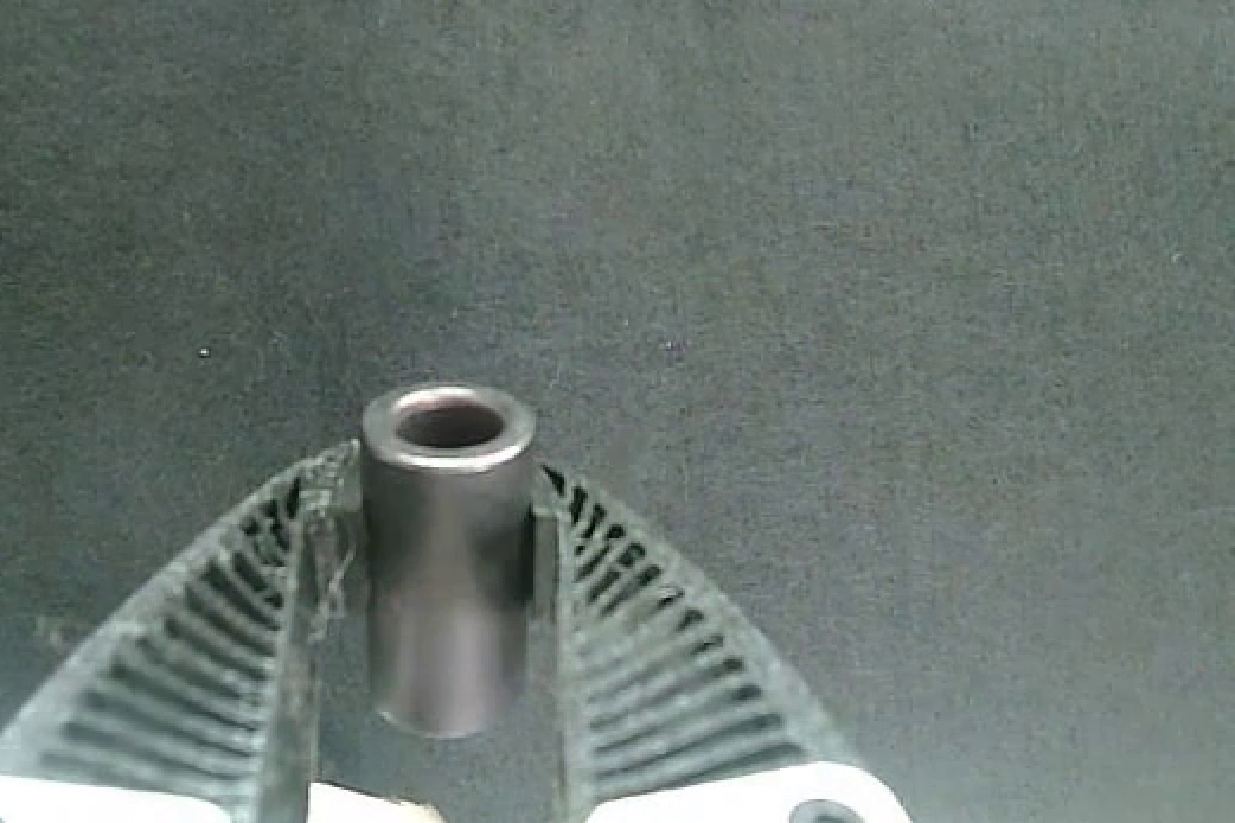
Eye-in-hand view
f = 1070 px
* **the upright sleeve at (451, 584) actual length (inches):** 1.7
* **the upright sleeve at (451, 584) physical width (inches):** 0.8
